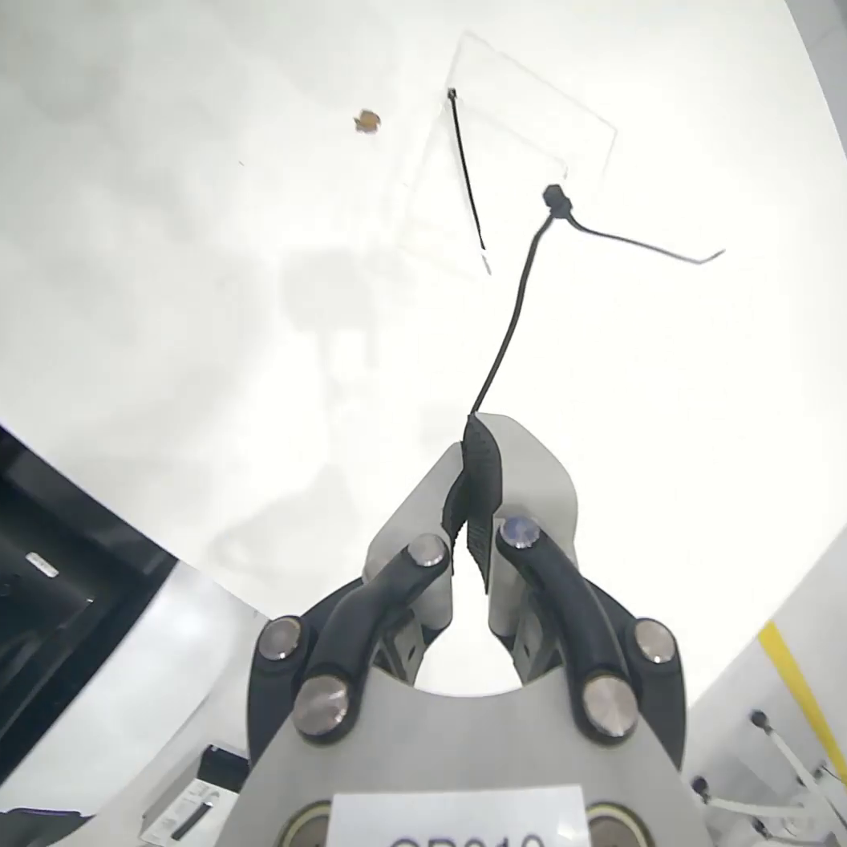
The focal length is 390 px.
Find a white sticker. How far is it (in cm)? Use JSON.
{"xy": [521, 816], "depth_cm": 5.0}
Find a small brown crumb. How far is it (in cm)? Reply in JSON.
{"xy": [368, 122], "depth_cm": 20.5}
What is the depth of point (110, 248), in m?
0.18
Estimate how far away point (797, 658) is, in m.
1.62
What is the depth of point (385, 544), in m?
0.09
